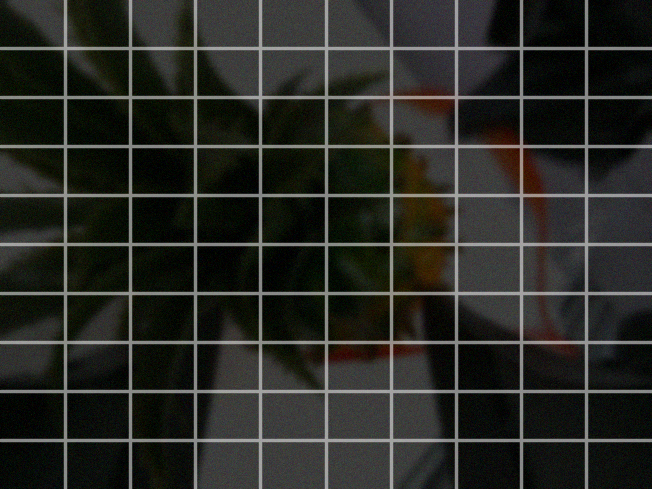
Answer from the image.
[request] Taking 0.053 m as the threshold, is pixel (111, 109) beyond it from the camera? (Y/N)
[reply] Y.
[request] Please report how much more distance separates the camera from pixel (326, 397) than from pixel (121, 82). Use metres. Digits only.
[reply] 0.194
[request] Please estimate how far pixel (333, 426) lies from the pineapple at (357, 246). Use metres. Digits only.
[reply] 0.192
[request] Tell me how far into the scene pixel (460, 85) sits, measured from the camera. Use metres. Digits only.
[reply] 0.699
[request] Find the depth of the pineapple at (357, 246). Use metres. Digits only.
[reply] 0.114
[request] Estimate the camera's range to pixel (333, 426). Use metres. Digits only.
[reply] 0.263
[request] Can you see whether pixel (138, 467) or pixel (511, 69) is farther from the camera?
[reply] pixel (511, 69)
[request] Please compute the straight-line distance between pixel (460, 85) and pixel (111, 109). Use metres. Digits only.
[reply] 0.723
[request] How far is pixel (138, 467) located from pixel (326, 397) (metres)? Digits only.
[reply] 0.207
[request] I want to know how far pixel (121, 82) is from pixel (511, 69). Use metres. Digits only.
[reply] 0.153
